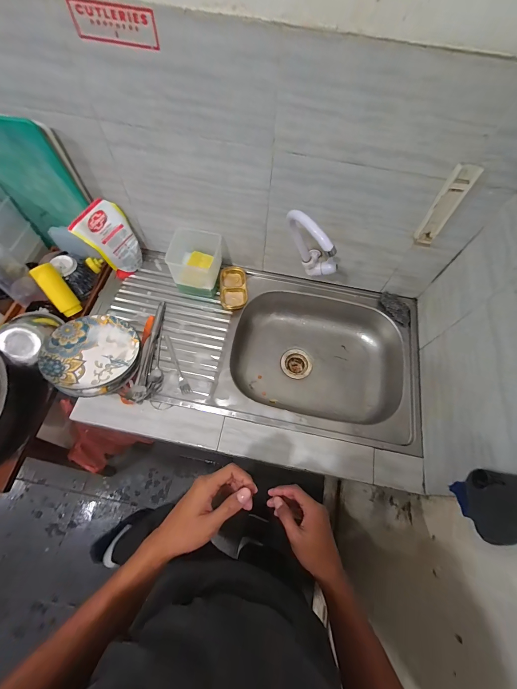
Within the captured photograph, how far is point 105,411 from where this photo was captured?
78.1 centimetres

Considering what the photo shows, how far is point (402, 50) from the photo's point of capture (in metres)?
0.46

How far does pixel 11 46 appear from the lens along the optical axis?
0.55 metres

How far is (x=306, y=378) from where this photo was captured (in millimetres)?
963

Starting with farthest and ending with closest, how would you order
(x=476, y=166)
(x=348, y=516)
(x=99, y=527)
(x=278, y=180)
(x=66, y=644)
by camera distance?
(x=99, y=527), (x=348, y=516), (x=278, y=180), (x=476, y=166), (x=66, y=644)

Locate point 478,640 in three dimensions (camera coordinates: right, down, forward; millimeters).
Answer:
(378, 509, 500)

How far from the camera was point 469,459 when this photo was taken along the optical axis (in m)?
0.59

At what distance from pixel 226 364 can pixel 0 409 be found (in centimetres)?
53.8

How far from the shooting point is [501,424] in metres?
0.53

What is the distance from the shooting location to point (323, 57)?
0.49 meters

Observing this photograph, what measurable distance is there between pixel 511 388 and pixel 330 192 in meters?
0.55

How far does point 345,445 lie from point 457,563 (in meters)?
0.30

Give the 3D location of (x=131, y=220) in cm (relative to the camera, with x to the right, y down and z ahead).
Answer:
(-38.8, -37.9, 89.1)

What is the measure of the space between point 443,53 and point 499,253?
15.00 inches

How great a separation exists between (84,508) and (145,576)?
1240mm

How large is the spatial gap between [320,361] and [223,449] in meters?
0.43

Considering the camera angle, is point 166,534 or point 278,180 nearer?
point 166,534

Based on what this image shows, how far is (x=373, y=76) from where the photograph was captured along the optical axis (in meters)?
0.49

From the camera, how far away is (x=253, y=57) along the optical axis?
1.665ft

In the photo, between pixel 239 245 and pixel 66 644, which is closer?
pixel 66 644

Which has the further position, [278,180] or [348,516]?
[348,516]

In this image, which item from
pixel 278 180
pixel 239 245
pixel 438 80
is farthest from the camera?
pixel 239 245

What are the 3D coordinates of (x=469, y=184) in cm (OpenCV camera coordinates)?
(43.2, -32.9, 59.5)
